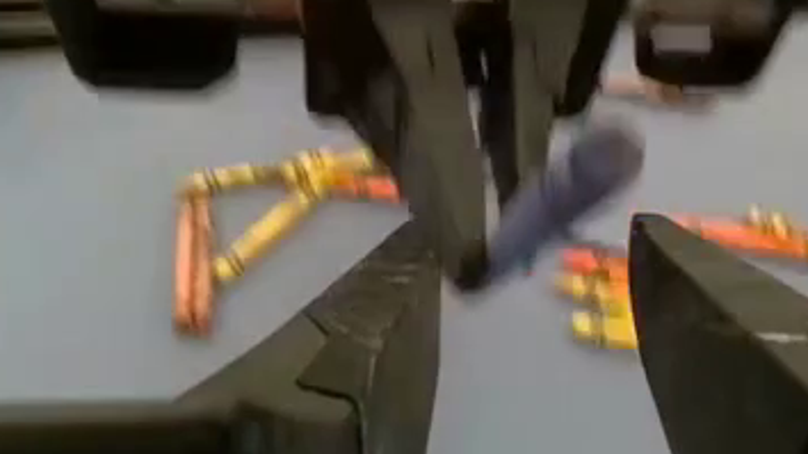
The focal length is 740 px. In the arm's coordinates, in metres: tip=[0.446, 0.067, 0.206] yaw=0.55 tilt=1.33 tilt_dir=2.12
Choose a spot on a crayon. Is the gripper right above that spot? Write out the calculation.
Crayon: at (560, 195)
Going straight down, the gripper lands at: (528, 260)
Gap right in the image ≈ 0.004 m
Gap up in the image ≈ 0.000 m
Image right, in the arm's axes = (cos(yaw), sin(yaw)) = (cos(0.55), sin(0.55)) = (0.853, 0.523)
Image up, in the arm's axes = (-sin(yaw), cos(yaw)) = (-0.523, 0.853)
Move = gap right · image right + gap up · image up = 0.004 · (0.853, 0.523) + 0.000 · (-0.523, 0.853) = (0.003, 0.002) m
Goal = tip + move = (0.446, 0.067) + (0.003, 0.002) = (0.449, 0.069) m
Distance to move = √(0.003² + 0.002²) = 0.004 m
Lined up (within 0.02 m)? 0.004 < 0.02, so yes
